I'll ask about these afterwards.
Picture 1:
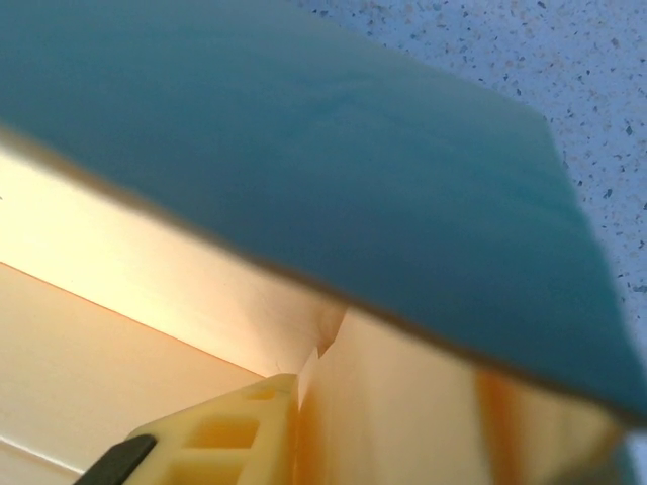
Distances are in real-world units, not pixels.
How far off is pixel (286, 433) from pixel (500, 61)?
roughly 18.3 centimeters
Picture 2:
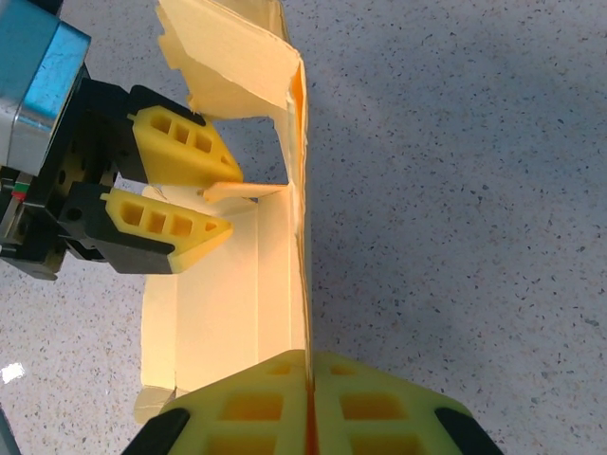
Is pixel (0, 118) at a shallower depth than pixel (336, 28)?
yes
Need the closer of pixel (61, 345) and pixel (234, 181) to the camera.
Closer: pixel (234, 181)
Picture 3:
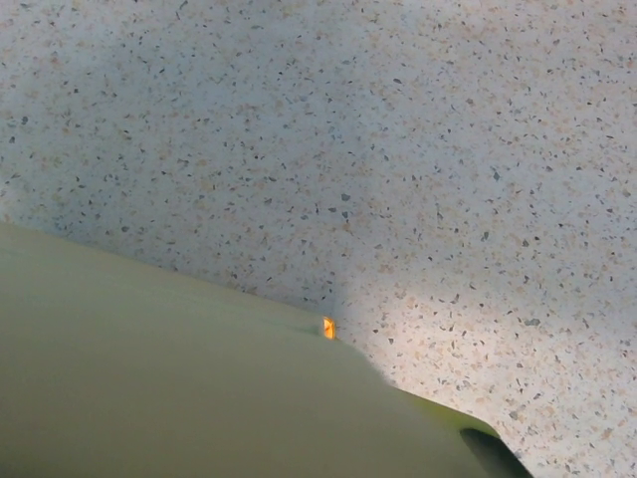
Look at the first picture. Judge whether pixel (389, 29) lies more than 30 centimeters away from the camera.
no
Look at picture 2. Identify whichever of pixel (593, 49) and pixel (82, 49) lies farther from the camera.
The more distant is pixel (593, 49).
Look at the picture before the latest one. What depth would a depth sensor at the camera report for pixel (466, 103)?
The camera is 28.6 centimeters from pixel (466, 103).
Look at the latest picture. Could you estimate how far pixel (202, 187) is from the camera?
The camera is 19.5 centimeters from pixel (202, 187).
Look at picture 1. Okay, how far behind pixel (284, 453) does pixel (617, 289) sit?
Roughly 11.7 centimeters farther from the camera.
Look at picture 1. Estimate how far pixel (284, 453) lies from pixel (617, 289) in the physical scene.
I get 18.5 centimeters.
